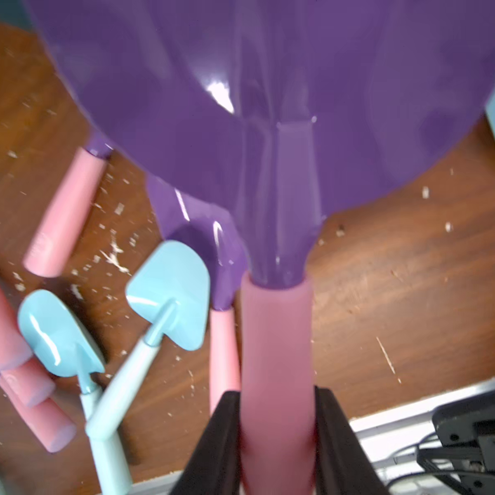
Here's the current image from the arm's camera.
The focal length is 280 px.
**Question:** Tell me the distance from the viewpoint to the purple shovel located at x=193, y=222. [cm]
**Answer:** around 21.2 centimeters

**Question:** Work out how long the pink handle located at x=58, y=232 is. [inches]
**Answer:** around 4.2 inches

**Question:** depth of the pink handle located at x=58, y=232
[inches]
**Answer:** around 8.8 inches

